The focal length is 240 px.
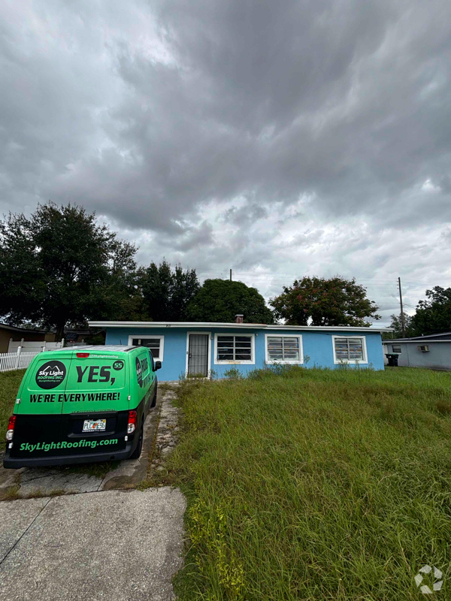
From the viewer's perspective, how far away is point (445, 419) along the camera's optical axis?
4.28 m

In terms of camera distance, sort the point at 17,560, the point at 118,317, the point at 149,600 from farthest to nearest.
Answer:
1. the point at 118,317
2. the point at 17,560
3. the point at 149,600

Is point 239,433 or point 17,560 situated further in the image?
point 239,433

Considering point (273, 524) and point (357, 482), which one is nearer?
point (273, 524)

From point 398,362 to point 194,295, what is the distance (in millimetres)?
20542

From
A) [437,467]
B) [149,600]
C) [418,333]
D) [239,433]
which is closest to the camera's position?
[149,600]

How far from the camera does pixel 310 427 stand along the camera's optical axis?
13.0 ft

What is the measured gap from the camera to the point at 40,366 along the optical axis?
332 cm

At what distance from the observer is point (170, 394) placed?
807 centimetres

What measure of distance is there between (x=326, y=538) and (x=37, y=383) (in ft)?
11.9

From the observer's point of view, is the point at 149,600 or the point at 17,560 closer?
the point at 149,600

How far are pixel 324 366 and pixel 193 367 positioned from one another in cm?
637

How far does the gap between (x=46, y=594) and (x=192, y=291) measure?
2598 cm

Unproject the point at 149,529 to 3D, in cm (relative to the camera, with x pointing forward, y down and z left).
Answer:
(239, 227, 75)

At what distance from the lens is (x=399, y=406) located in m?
4.87

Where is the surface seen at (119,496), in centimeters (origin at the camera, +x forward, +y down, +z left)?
(292, 237, 129)

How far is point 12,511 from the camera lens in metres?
2.65

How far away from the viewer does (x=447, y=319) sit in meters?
28.4

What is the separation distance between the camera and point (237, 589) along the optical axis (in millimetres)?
1583

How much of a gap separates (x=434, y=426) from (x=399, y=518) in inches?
105

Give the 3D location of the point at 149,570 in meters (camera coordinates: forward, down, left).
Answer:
(1.95, 2.18, 0.62)

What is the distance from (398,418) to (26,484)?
582 cm

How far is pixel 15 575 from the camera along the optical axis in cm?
193
